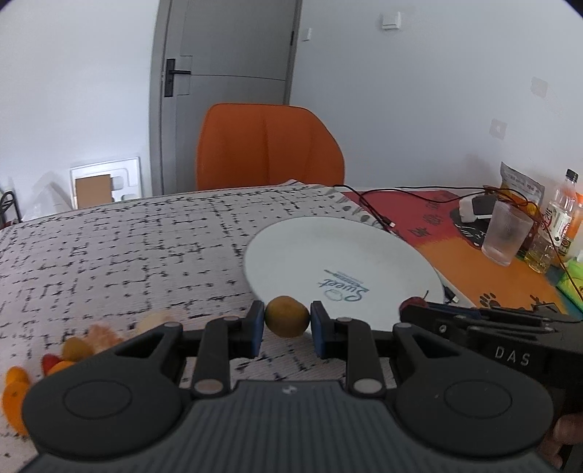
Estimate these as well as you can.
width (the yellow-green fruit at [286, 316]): 23 mm.
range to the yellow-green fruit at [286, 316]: 133 mm.
